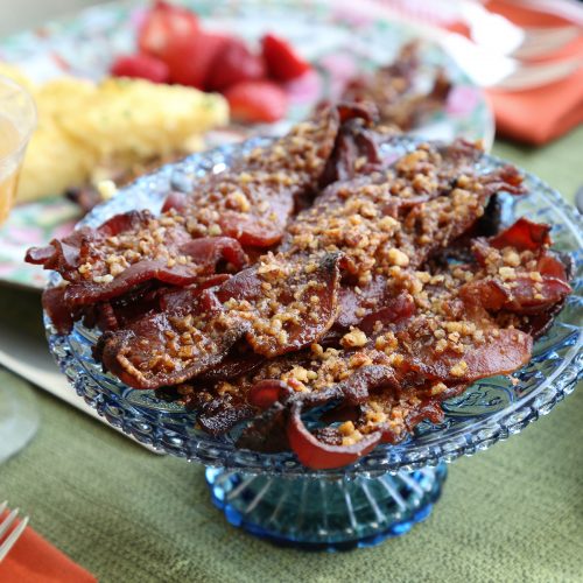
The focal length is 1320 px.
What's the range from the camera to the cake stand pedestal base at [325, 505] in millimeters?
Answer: Approximately 609 millimetres.
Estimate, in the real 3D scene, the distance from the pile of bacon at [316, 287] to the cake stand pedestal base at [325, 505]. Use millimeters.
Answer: Around 127 millimetres, point to point.
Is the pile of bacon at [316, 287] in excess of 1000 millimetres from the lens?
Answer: No.
